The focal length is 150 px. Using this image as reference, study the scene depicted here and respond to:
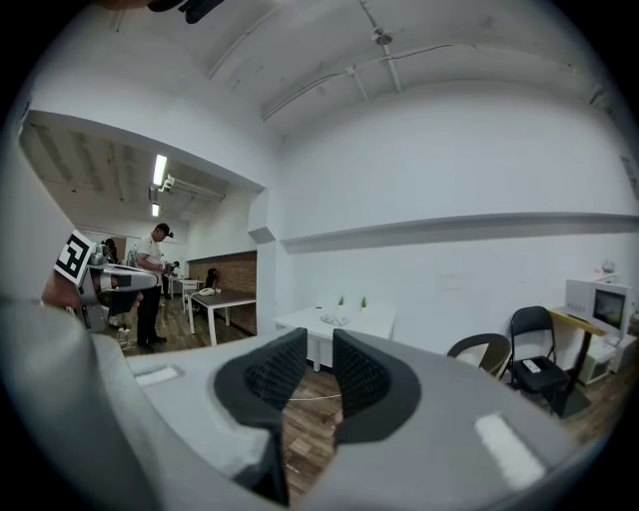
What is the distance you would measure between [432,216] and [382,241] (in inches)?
18.34

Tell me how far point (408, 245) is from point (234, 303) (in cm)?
205.4

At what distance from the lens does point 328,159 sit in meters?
1.492

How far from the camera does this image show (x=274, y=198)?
1750mm

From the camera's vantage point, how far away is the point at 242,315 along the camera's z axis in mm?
2390

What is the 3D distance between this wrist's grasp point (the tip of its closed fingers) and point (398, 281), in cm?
127.3

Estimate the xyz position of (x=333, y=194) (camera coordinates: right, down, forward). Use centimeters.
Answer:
(13.2, -60.7, 141.5)

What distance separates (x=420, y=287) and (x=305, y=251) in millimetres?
1238

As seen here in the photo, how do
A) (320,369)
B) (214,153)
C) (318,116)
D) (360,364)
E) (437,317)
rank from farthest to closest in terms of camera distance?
(318,116) → (320,369) → (214,153) → (437,317) → (360,364)

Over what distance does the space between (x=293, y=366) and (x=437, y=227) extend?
1403mm

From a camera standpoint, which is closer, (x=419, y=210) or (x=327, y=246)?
(x=419, y=210)

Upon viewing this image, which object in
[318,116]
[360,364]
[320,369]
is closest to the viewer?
[360,364]

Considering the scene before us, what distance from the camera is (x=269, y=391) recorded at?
2.51 inches

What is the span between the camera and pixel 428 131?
942 millimetres

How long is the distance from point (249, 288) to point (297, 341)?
8.455 feet

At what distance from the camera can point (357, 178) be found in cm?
128.9

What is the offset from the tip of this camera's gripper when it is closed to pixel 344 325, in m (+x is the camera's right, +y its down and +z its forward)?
(0.172, 0.421, 0.850)

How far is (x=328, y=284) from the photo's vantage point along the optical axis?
1531 millimetres

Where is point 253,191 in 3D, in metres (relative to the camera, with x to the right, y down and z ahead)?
(-0.892, -0.857, 1.807)

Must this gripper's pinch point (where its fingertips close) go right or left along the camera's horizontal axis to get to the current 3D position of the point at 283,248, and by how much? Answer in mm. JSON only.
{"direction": "left", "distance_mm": 454}

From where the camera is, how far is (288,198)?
1.766 m

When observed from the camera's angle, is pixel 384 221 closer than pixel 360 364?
No

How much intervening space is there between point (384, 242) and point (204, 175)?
4.155m

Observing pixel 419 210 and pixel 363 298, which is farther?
pixel 363 298

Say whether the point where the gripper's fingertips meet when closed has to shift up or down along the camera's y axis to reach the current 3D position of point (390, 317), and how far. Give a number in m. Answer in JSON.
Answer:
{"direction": "down", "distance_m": 0.428}

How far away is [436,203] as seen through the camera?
92.5 centimetres

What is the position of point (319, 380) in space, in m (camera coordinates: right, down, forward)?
(-0.016, 1.283, 1.283)
